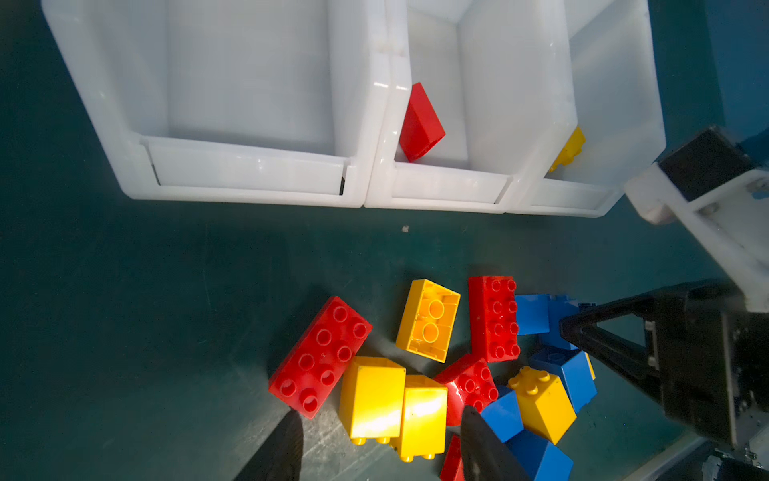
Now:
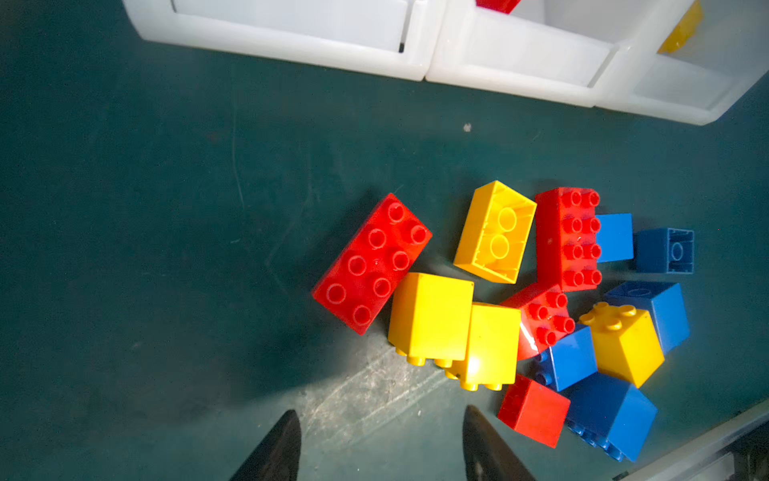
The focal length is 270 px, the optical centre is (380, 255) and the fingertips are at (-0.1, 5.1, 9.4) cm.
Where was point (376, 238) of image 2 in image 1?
[323, 337]
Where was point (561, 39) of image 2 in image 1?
[467, 177]
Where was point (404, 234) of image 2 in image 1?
[347, 330]
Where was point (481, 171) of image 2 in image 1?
[418, 263]
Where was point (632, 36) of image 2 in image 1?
[521, 171]
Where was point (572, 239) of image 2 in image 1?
[495, 318]
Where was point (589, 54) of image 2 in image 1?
[491, 184]
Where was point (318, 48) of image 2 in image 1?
[275, 196]
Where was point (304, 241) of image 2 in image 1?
[264, 335]
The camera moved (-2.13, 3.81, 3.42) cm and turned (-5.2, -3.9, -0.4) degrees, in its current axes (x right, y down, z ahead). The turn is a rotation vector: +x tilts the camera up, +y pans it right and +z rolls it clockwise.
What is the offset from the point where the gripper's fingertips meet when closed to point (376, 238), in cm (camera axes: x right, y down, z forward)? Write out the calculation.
In image 1: (323, 337)
Lens distortion: small, but non-square pixels can throw off triangulation
Depth ≈ 13.5 cm
Right of the camera = (x − centre x) × depth / focal length = (376 − 380) × 13.5 / 270 = -0.2 cm
Down from the camera = (y − centre y) × depth / focal length = (238 − 255) × 13.5 / 270 = -0.8 cm
Offset = (right, down, depth) − fingertips = (-0.2, -0.8, 13.5) − (-0.1, 5.1, 9.4) = (-0.1, -5.9, 4.1) cm
Would closing now pinch that exact spot? no
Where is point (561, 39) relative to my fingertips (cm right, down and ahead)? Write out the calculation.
In image 1: (467, 177)
Lens distortion: small
With the camera's turn undone = (467, 177) rotated by (5.2, 3.9, 0.4) degrees = (492, 148)
Disparity in y = 148 − 39 = 109 px
Pixels from centre = 148 − 255 = -107 px
Depth = (focal length × move down − pixels from centre × move ahead) / disparity = (270 × 3.81 − (-107) × 3.42) / 109 = (1028.7 − (-365.94)) / 109 = 1394.64 / 109 = 12.8 cm
Right of the camera ≈ 8.6 cm
Down from the camera ≈ -9.6 cm
Offset = (right, down, depth) − fingertips = (8.6, -9.6, 12.8) − (-0.1, 5.1, 9.4) = (8.7, -14.7, 3.4) cm
Would closing now pinch that exact spot? no
